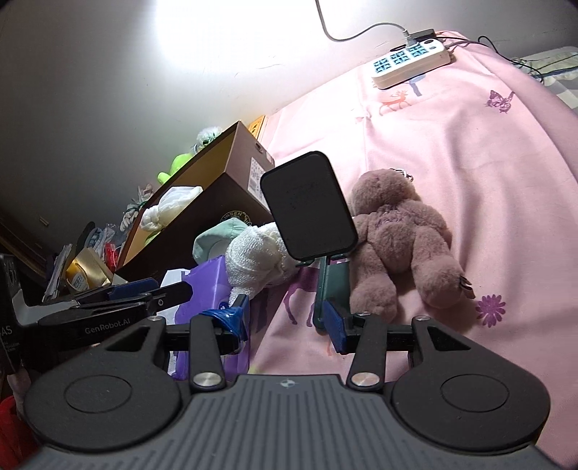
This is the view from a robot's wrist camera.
The black phone stand at (307, 206) sits 9 inches from the camera.
The pink bedsheet at (470, 145) appears at a camera distance of 10 inches.
Of the pink-brown plush bear at (397, 235) and the surface at (112, 306), nearest the camera position is the surface at (112, 306).
Out of the surface at (170, 279) and the surface at (272, 114), the one further from the camera is the surface at (272, 114).
As the crow flies, the pink-brown plush bear at (397, 235) to the black phone stand at (307, 206) is 3 inches.
